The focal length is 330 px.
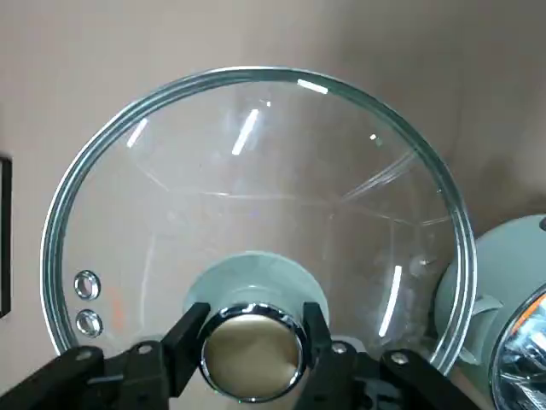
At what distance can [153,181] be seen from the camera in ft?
0.687

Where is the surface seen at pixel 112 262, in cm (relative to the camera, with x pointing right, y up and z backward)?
(-9.8, -3.2, -19.9)

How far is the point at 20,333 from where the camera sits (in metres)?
0.478

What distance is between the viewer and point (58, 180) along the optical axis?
0.422 m

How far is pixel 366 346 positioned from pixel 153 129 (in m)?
0.183

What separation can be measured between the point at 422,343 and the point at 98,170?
20.8cm

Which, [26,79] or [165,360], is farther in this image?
[26,79]

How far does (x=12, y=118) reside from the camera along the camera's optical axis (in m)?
0.403

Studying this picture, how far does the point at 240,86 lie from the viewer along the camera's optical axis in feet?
0.624

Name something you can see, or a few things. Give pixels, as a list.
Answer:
- glass lid (256, 196)

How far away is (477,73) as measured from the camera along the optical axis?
38.3cm

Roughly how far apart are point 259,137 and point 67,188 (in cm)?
11.2

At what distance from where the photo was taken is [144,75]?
38.9cm

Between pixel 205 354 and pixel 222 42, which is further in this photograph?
pixel 222 42

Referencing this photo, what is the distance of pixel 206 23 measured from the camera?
374 mm

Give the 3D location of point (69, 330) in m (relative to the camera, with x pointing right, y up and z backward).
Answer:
(-0.114, -0.067, -0.182)

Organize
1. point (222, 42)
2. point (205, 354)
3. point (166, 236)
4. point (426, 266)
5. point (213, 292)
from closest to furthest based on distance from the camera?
point (205, 354), point (213, 292), point (166, 236), point (426, 266), point (222, 42)

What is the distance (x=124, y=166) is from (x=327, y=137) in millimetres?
127
